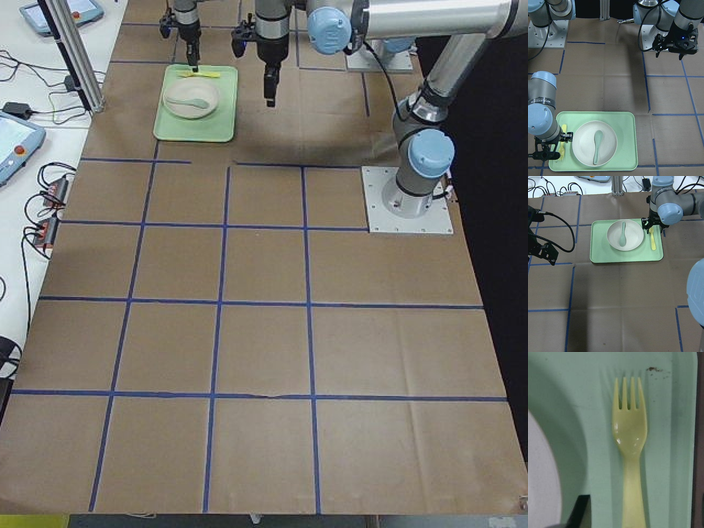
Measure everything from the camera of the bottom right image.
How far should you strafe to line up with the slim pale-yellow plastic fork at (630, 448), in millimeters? To line the gripper up with the slim pale-yellow plastic fork at (630, 448), it needs to move 10 mm left.
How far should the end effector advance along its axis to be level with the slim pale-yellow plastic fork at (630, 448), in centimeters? In the gripper's forward direction, the gap from the tips to the slim pale-yellow plastic fork at (630, 448) measures 2.8 cm.
